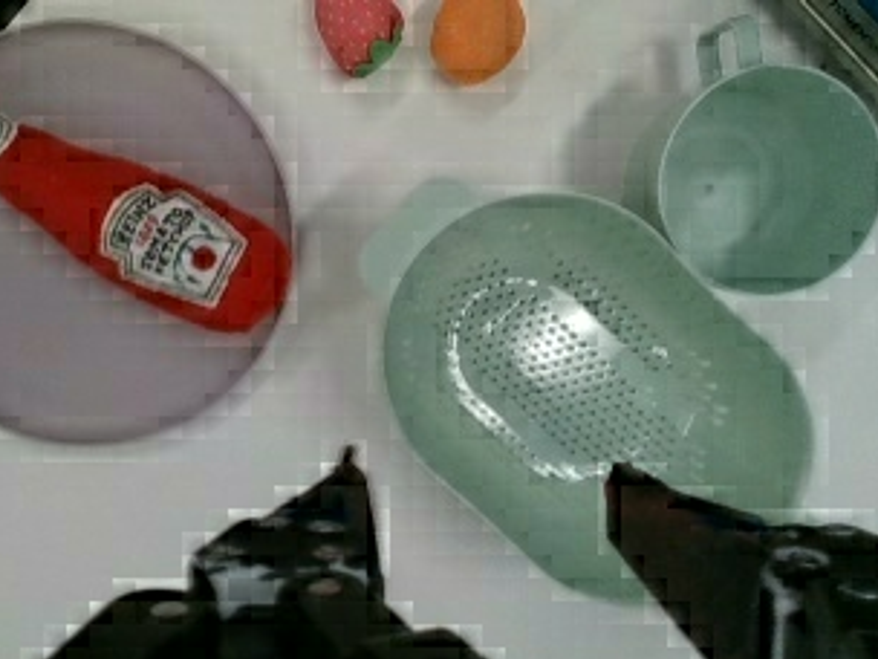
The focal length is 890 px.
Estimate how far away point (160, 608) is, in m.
0.103
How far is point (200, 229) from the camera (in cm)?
49.8
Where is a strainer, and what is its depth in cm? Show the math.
Location: (593, 362)
Edge pixels: (479, 509), (706, 282)
Apparent size = √((706 − 479)² + (509 − 282)²) = 321 px
Physical size ≈ 17.9 cm
Depth = focal length × physical size ÷ apparent size = 890 × 17.9 ÷ 321 = 49.6 cm
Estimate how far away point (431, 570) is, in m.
0.558
